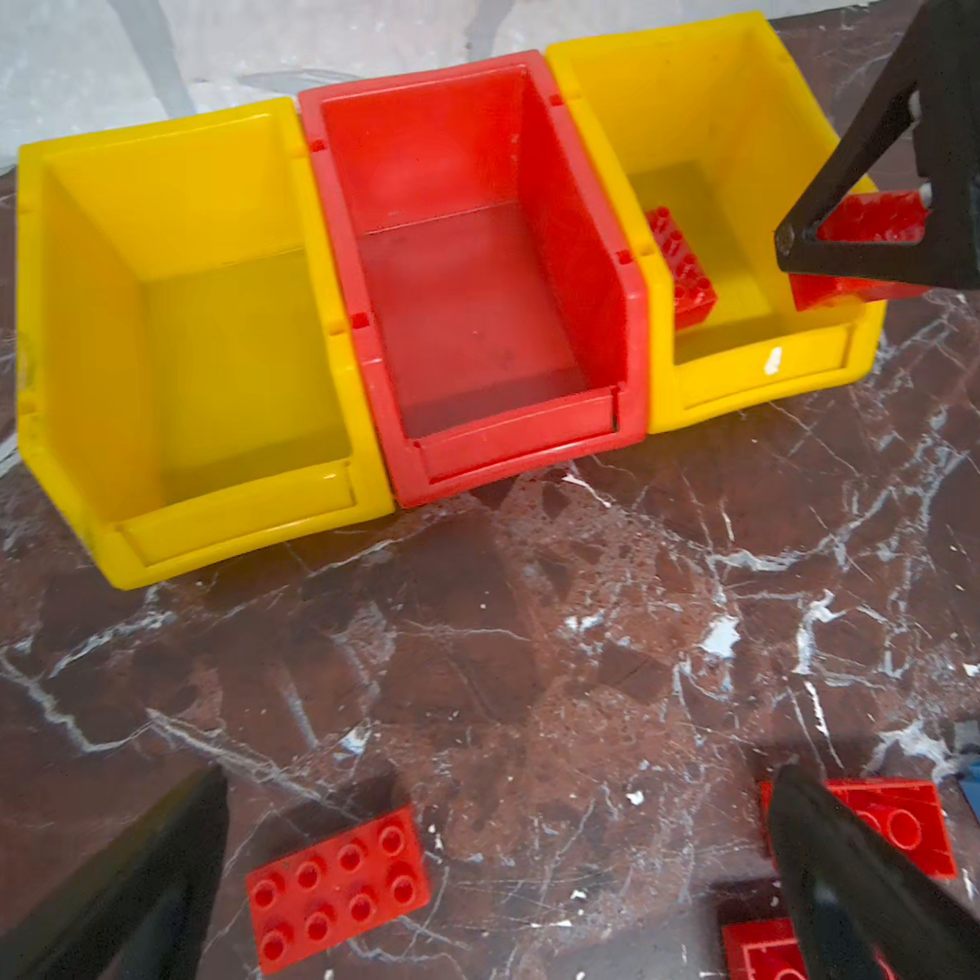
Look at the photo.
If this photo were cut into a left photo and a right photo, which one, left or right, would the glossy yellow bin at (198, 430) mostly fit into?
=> left
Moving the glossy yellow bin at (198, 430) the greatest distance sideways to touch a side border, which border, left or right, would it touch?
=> right
